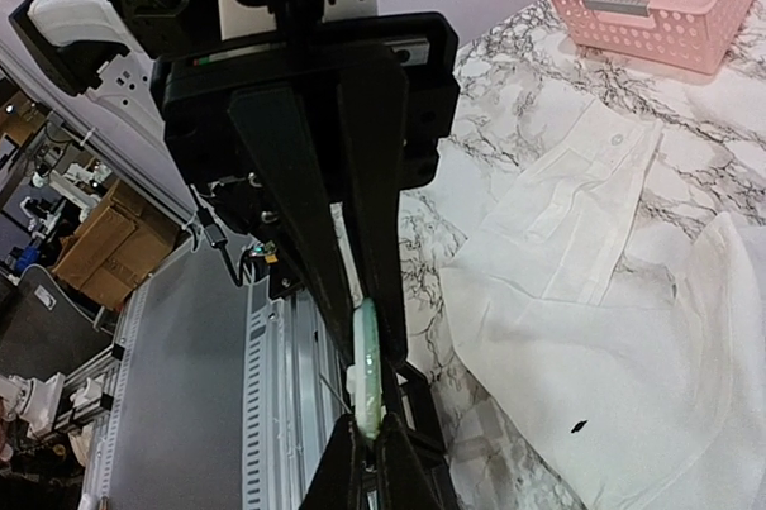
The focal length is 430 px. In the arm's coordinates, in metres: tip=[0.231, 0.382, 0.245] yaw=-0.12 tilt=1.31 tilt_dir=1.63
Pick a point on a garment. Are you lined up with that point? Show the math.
Garment: pixel (637, 403)
Going straight down, the gripper lands at: (561, 492)
Gap right in the image ≈ 0.063 m
Gap up in the image ≈ 0.032 m
Image right, in the arm's axes = (cos(yaw), sin(yaw)) = (cos(-0.12), sin(-0.12)) = (0.993, -0.120)
Image up, in the arm's axes = (-sin(yaw), cos(yaw)) = (0.120, 0.993)
Move = gap right · image right + gap up · image up = 0.063 · (0.993, -0.120) + 0.032 · (0.120, 0.993) = (0.066, 0.024) m
New position = tip + move = (0.231, 0.382) + (0.066, 0.024) = (0.297, 0.406) m
Distance to move = √(0.066² + 0.024²) = 0.070 m
Lined up (within 0.02 m)? 0.070 ≥ 0.02, so no
